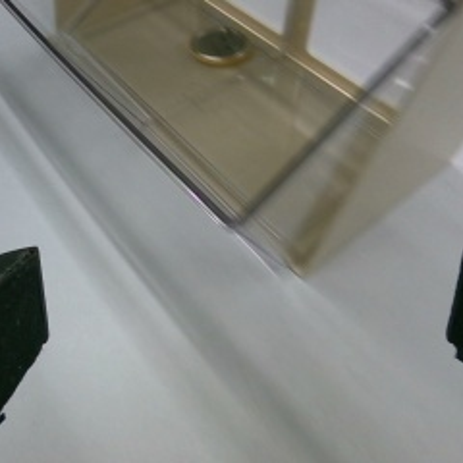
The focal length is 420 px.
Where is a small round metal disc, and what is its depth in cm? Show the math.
Location: (220, 49)
Endpoints: (191, 46), (247, 46)
Span in the image = 247 - 191 = 56 px
Actual span ≈ 4.1 cm
Depth = focal length · actual span / span in the image = 420 · 4.1 / 56 = 30.7 cm
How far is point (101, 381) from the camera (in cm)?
17.9
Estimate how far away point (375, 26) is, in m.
0.335
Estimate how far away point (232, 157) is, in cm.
25.0
